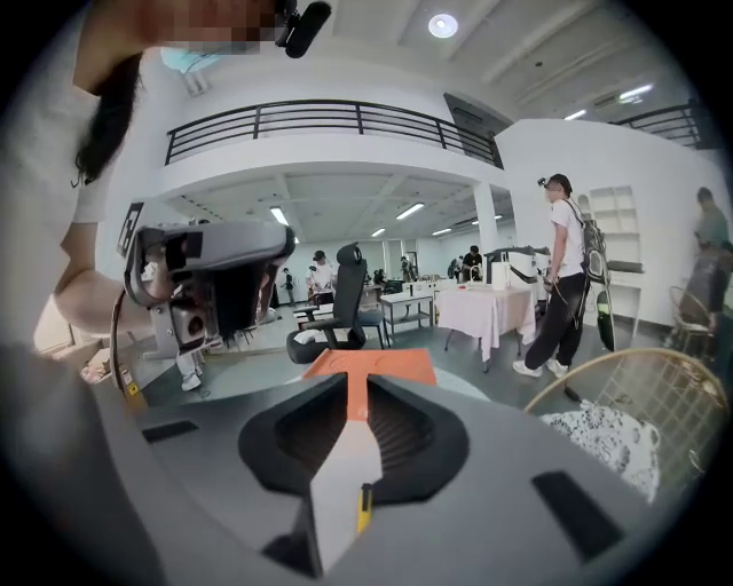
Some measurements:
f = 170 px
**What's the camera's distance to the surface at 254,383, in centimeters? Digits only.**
147.9

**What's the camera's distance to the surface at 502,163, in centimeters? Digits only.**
250.3

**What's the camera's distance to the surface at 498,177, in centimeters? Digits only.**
246.5

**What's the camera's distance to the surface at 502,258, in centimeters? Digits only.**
193.1

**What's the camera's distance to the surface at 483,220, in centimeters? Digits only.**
251.3

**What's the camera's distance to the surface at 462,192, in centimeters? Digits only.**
328.1

